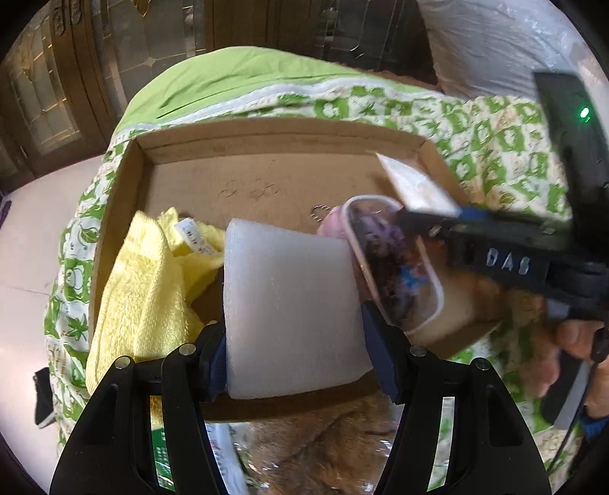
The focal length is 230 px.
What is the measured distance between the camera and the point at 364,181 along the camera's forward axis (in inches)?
8.11

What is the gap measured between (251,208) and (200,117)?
0.16 meters

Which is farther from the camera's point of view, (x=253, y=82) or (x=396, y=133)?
(x=253, y=82)

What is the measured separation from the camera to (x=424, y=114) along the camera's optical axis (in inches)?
9.17

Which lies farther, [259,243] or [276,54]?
[276,54]

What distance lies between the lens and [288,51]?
66.3cm

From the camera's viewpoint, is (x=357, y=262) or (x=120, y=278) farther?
(x=357, y=262)

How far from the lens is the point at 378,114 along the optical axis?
0.807 ft

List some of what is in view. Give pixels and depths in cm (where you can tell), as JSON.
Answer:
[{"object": "green-and-white patterned quilt", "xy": [506, 152]}, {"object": "white foam block", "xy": [289, 308], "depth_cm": 9.6}, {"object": "yellow towel", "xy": [145, 289], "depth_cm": 7.7}]

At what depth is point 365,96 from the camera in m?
0.23

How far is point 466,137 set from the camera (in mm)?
213

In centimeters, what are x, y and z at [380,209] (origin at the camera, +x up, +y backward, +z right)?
(2.7, -15.6, 5.5)

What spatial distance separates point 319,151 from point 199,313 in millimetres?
173

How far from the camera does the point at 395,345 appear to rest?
7.9 centimetres

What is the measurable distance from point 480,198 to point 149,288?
30.5cm

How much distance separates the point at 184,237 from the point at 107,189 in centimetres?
13.1

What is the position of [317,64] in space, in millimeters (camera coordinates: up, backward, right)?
(247, -244, 22)

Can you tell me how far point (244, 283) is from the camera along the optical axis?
0.306 ft
